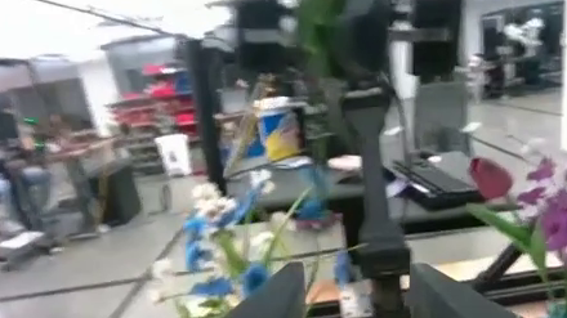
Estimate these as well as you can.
Input: What's the approach distance from the fingertips to the dark red bloom at <490, 174>?
Output: 30.4 cm
Input: how far left or right do the fingers have to go to be in line with the dark red bloom at <490, 174>
Output: 15.7 cm to the right
